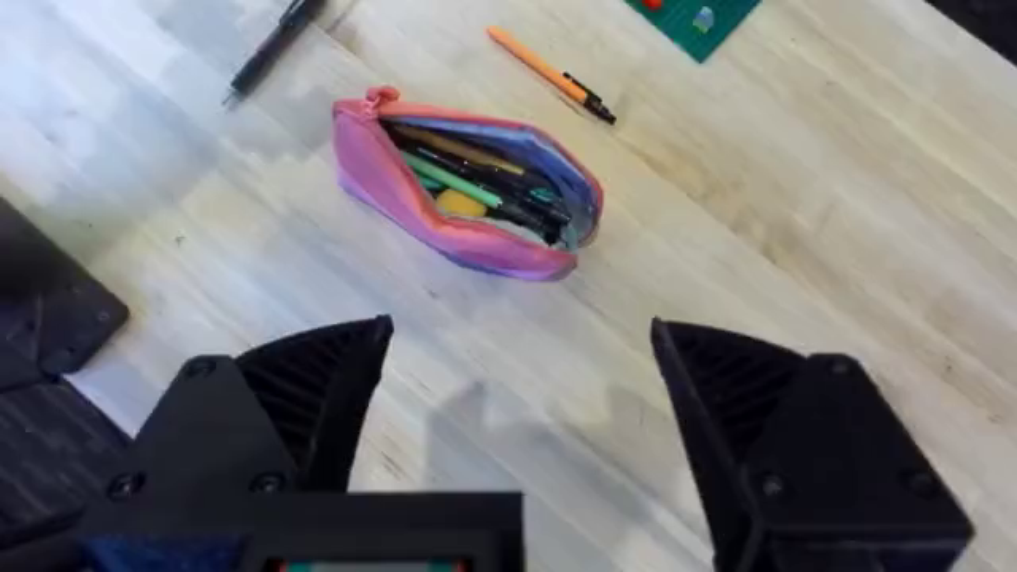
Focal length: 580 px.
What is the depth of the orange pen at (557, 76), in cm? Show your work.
Physical size ≈ 14.2 cm
Opposite edges: (492, 27), (615, 120)
Size in pixels = √((615 − 492)² + (120 − 27)²) = 154 px
Distance from the camera = focal length × physical size ÷ size in pixels = 580 × 14.2 ÷ 154 = 53.5 cm
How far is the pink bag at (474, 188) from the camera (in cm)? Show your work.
Physical size ≈ 21.8 cm
Opposite edges: (336, 151), (598, 223)
Size in pixels = √((598 − 336)² + (223 − 151)²) = 272 px
Distance from the camera = focal length × physical size ÷ size in pixels = 580 × 21.8 ÷ 272 = 46.5 cm
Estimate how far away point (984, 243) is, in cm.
52.6
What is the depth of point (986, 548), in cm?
48.0
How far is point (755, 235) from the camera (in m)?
0.517
